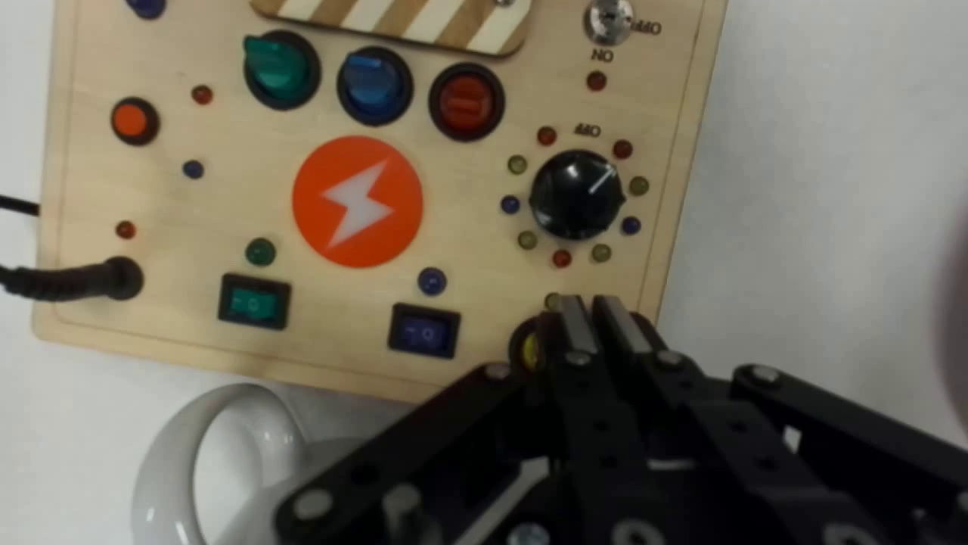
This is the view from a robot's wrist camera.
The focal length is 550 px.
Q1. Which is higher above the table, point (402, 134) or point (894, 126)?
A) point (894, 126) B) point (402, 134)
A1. B

